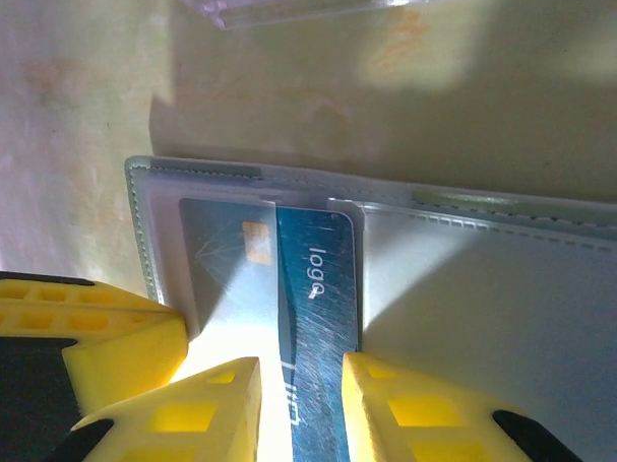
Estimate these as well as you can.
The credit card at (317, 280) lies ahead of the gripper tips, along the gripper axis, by 1.0 centimeters.
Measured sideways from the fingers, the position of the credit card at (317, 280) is 0.4 centimeters right.
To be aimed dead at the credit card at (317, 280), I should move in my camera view up.
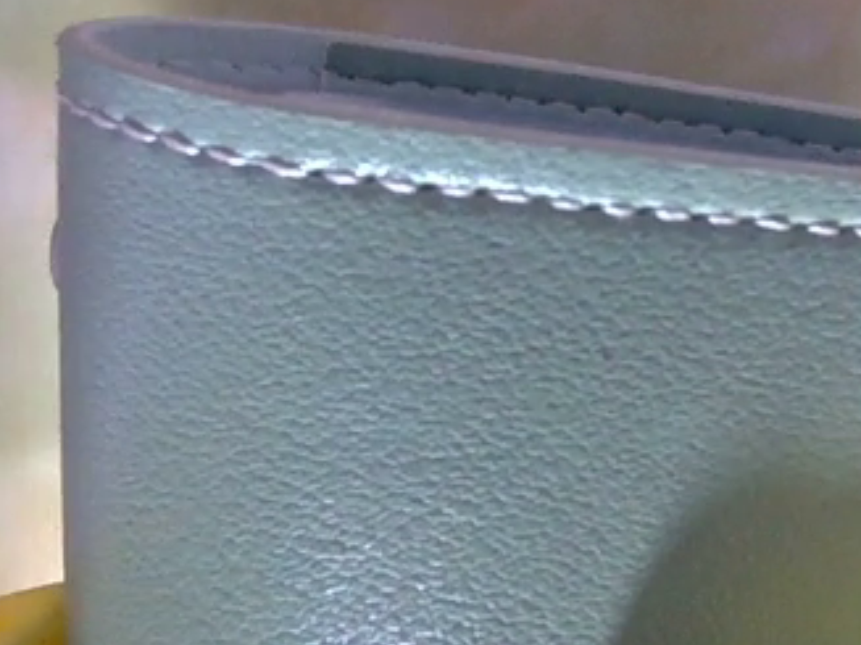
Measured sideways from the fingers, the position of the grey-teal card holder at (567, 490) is 0.2 centimeters right.
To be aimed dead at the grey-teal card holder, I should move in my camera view up.
